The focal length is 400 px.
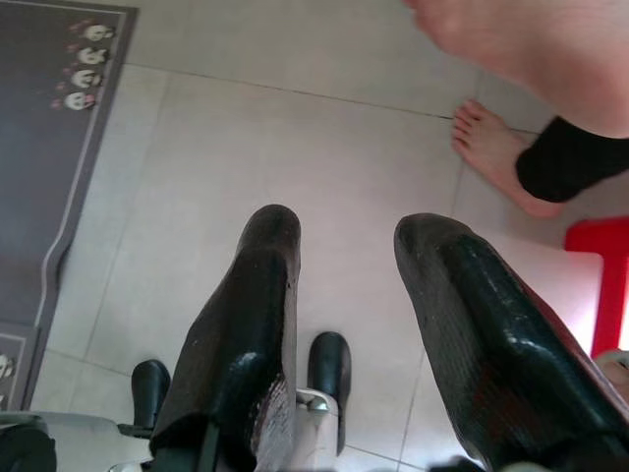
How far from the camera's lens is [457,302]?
0.07 metres

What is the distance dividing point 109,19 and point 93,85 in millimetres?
150

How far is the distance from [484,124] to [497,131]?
0.03 meters

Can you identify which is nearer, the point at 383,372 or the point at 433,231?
the point at 433,231

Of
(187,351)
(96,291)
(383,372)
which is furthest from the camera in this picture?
(96,291)

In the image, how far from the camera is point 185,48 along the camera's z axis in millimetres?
799

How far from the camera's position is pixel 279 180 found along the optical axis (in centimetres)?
71.2

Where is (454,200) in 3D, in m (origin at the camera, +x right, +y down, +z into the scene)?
(0.235, -0.047, 0.659)

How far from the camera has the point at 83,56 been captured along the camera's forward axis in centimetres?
82.5

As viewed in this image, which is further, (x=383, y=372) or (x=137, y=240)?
(x=137, y=240)

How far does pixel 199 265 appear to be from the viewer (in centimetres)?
71.0

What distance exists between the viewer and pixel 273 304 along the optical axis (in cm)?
6.2

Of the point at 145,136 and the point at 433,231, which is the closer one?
the point at 433,231

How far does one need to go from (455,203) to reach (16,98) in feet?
3.01

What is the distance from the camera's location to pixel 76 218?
0.76 meters

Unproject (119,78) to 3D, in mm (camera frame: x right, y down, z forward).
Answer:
(-397, -306, 803)

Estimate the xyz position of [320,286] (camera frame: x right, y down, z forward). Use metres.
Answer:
(0.012, 0.098, 0.668)

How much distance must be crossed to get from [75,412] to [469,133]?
0.85 meters

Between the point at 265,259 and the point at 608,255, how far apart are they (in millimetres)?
666

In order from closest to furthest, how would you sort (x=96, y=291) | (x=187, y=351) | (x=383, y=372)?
(x=187, y=351)
(x=383, y=372)
(x=96, y=291)

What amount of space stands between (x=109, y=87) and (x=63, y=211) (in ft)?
0.88

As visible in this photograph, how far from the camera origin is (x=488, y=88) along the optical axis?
0.68m

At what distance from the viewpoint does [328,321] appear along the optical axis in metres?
0.66
